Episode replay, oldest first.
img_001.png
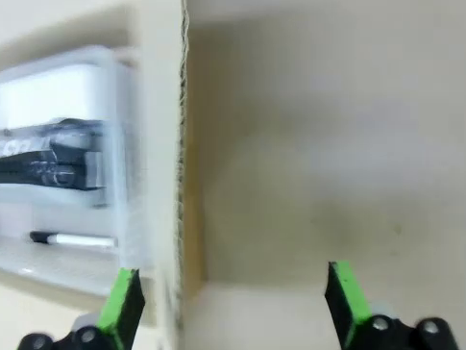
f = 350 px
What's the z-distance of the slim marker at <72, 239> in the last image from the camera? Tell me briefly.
15 inches or so.

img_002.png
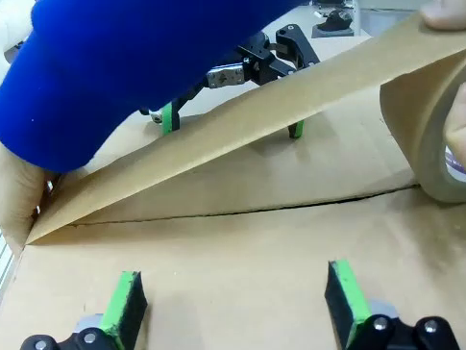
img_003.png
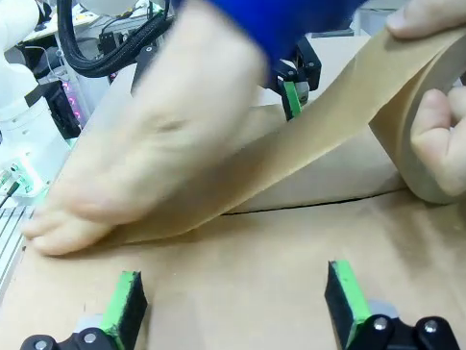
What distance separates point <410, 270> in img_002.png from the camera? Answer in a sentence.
It's 6 inches away.

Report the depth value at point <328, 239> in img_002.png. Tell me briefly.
Estimated at 7 inches.

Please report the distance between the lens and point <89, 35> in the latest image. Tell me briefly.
Approximately 77 inches.

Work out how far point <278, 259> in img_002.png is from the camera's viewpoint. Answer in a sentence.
I'd estimate 7 inches.

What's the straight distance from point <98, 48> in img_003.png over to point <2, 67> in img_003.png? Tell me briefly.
Approximately 69 inches.

